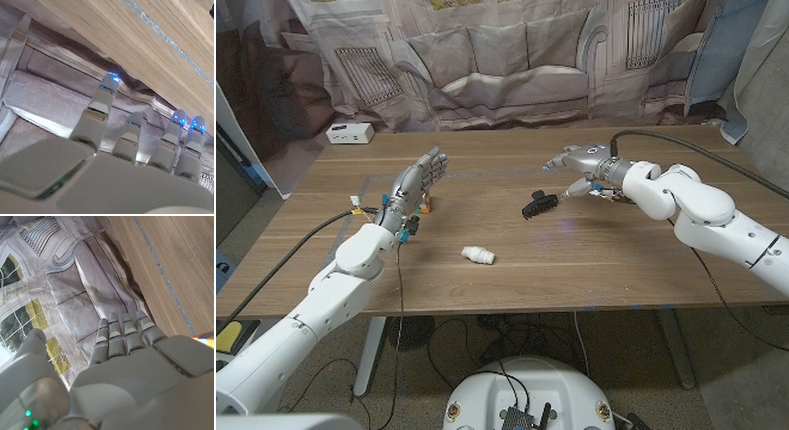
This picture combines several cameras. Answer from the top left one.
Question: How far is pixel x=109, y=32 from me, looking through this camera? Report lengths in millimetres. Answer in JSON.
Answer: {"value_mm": 459}

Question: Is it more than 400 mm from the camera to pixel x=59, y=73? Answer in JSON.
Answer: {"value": true}

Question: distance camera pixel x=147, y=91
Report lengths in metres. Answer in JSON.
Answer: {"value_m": 0.65}

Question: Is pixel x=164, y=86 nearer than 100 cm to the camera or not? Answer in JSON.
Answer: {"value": true}

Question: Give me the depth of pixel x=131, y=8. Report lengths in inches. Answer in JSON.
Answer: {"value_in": 13}

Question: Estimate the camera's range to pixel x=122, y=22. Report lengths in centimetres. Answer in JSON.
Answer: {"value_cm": 39}

